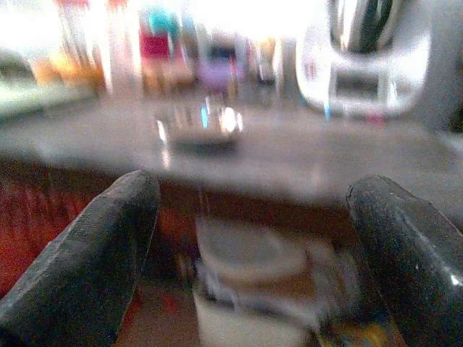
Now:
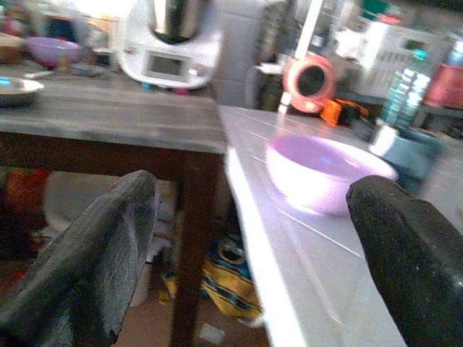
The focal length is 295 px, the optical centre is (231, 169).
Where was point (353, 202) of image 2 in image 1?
on the gripper
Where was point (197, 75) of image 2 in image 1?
[397, 95]
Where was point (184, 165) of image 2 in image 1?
hidden
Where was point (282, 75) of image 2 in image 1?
out of view
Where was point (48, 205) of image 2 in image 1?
[204, 239]
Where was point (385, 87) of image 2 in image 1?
out of view
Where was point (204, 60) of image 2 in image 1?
[405, 75]
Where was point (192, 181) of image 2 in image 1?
hidden
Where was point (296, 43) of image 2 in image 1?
out of view
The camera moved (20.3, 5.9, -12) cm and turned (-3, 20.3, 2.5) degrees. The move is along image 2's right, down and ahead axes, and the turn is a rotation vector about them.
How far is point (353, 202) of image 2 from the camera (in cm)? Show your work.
Match in image 1: it moves with the camera, so can't triangulate
Depth ≈ 9.8 cm
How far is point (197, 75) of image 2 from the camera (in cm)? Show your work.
Match in image 1: (397, 95)
Lens distortion: small
With the camera's turn undone = (397, 95) rotated by (3, -20.3, -2.5) degrees = (276, 84)
Parallax in x = 276 - 197 = 79 px
Pixels from centre = 276 - 231 = 45 px
Depth = (focal length · move right - pixels from centre · move ahead) / parallax = (295 · 20.3 - 45 · (-12)) / 79 = (5988.5 - (-540)) / 79 = 6528.5 / 79 = 82.6 cm
